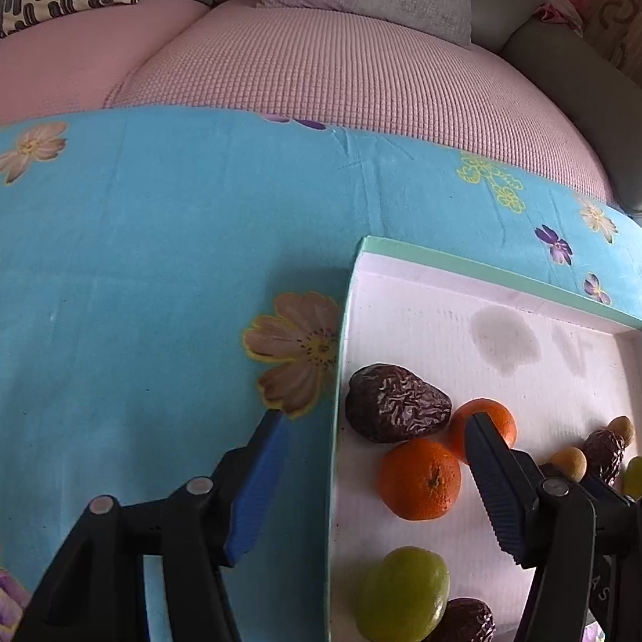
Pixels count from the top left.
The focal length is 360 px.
Question: To grasp the wrinkled dark date @ x=388, y=404, what opening width is needed? Tell me briefly.
Answer: Probably around 1.4 inches.

Question: So how far away from us is the blue cloth in this picture? Answer in a sentence.
Answer: The depth is 5.9 inches.

Question: Give me the direct distance from the wrinkled dark date @ x=388, y=404 to the blue cloth @ x=82, y=305. Answer in a sentence.
Answer: My estimate is 6.9 inches.

